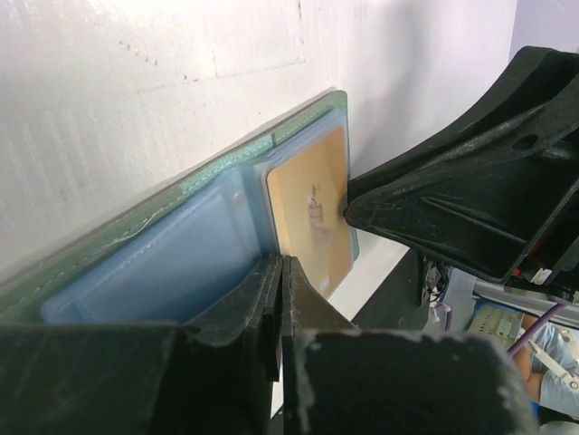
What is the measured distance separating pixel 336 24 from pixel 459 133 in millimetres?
80

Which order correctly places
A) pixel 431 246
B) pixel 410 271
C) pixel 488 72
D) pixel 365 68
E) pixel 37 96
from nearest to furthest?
pixel 37 96
pixel 431 246
pixel 365 68
pixel 410 271
pixel 488 72

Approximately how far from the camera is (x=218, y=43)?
0.114 m

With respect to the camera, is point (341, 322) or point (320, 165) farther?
point (320, 165)

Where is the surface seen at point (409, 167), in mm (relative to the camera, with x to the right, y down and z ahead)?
(60, -28, 182)

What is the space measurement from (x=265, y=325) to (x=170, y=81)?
0.075m

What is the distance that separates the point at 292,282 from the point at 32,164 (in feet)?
0.238

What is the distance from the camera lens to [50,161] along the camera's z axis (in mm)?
83

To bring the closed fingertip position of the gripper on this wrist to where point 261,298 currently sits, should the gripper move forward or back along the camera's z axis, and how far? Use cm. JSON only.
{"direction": "back", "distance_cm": 5.5}

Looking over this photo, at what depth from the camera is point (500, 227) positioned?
6.31 inches

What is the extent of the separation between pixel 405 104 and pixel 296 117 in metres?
0.129

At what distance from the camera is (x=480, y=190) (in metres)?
0.156

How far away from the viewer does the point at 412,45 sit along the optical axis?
23.5cm

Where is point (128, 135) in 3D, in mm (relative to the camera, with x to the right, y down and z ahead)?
(-45, -23, 96)

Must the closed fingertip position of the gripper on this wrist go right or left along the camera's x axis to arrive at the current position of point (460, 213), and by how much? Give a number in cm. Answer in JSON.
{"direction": "right", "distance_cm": 8.1}

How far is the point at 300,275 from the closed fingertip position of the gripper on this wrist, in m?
0.035

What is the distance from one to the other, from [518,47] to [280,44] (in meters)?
0.554

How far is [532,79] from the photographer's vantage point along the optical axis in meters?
0.167

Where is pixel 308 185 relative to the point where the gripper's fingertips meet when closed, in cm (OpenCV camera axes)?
(1.1, -3.2, 0.5)

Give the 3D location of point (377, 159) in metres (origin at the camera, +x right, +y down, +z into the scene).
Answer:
(0.054, -0.039, 0.226)

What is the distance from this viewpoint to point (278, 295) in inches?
4.22

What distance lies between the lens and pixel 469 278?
0.623 metres

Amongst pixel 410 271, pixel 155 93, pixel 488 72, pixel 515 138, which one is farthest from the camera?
pixel 488 72

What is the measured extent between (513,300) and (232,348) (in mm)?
744

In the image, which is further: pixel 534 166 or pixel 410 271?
pixel 410 271

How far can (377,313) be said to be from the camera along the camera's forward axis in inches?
11.20

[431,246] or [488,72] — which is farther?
[488,72]
